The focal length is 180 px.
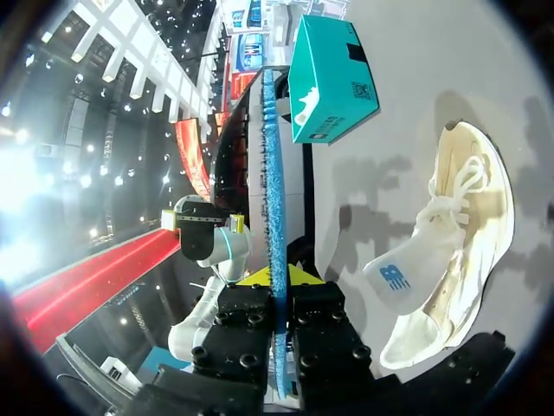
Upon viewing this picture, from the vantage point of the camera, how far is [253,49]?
553.8 cm

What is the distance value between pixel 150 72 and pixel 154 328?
30.133 ft

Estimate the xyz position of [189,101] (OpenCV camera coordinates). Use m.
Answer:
(-3.860, -4.088, 6.238)

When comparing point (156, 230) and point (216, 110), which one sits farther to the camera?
point (216, 110)

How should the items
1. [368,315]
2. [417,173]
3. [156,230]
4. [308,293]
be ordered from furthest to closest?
[156,230] → [368,315] → [417,173] → [308,293]

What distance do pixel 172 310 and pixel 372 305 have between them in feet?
25.607

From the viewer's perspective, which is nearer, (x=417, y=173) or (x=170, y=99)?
(x=417, y=173)

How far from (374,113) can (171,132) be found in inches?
293.63

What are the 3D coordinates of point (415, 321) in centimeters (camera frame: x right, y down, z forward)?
(15.5, 14.1, 13.2)

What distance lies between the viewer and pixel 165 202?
5824mm

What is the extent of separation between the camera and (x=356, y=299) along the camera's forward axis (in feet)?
1.499

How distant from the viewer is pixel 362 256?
446 millimetres

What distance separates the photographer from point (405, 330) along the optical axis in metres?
0.139

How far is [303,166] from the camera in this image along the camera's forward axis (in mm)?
2617

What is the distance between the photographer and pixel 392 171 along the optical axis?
0.311 m

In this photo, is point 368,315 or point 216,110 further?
point 216,110

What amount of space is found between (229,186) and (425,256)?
2685mm

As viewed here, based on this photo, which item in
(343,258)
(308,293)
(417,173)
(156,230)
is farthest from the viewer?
(156,230)

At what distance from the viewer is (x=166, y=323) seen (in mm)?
4777

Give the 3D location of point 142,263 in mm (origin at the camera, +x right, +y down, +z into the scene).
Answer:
(-4349, 1997, 4295)

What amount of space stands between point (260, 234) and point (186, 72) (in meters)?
7.951

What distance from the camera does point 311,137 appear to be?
0.587m

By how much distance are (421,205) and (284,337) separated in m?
0.279
